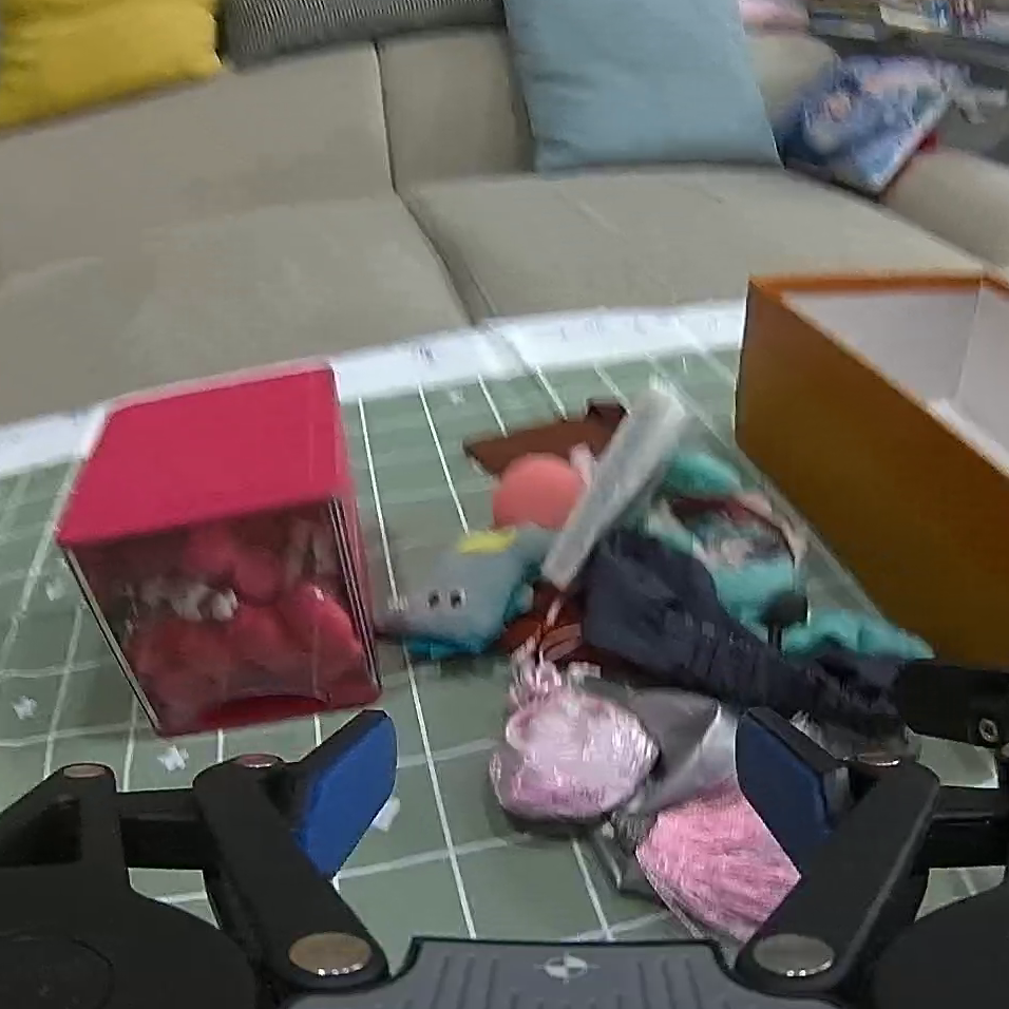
Left/right direction to push the teal plush doll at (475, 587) to the orange box at (968, 444): right.
Which way the orange box at (968, 444) moves to reach the red box at (211, 534), left or right in the image: left.
